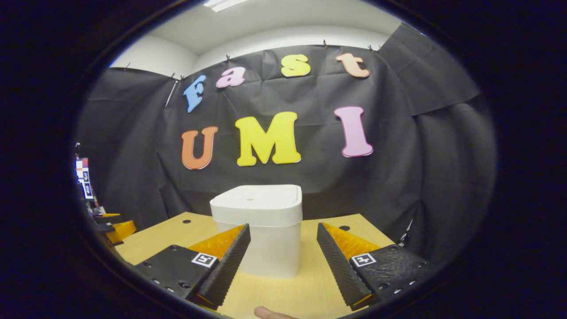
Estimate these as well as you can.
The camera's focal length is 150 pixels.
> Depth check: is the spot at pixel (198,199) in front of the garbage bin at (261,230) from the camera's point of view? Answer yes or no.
no
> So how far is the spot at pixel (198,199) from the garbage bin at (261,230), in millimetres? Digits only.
780
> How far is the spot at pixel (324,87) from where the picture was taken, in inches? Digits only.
28
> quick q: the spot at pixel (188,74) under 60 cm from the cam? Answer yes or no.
no
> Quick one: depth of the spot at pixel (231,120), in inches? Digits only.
31
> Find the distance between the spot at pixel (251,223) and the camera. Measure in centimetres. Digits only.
25
